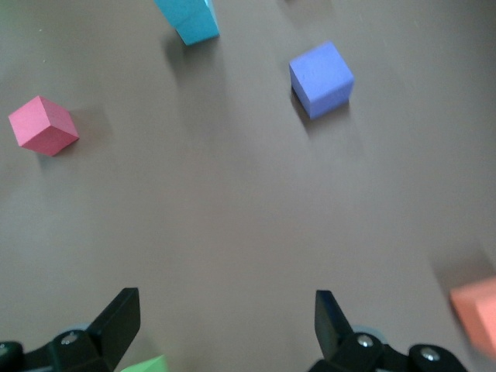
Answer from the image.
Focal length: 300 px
1. As the camera sees it, on which side, right or left, is the block at 322,80 free to be touched without a sideways swipe also catching the pink cube at 42,124?
right
2. Which is horizontally closer to the image's right edge, the pink cube at 42,124 or the block at 322,80?
the block
